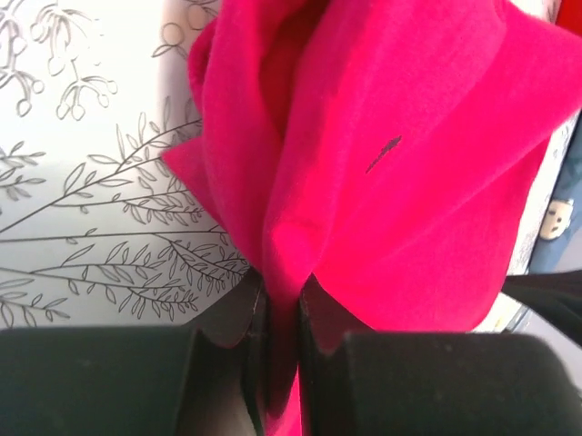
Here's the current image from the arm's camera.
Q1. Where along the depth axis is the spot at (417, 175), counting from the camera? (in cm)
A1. 14.7

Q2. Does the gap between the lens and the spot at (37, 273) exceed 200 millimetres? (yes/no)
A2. No.

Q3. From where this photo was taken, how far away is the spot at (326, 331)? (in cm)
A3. 7.4

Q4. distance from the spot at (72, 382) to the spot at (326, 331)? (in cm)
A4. 5.2

